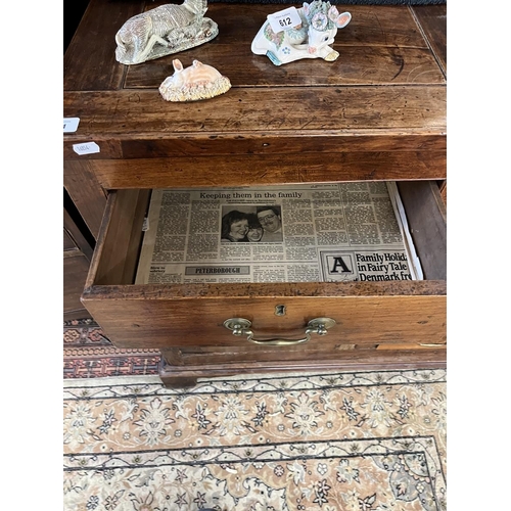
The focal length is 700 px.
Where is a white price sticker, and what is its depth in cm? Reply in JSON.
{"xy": [284, 19], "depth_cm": 90.9}
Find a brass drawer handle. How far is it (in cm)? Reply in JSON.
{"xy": [310, 329], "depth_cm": 89.6}
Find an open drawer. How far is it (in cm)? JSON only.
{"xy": [269, 300], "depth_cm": 84.9}
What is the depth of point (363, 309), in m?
0.866
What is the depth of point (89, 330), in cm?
119.9
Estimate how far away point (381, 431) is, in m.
1.088
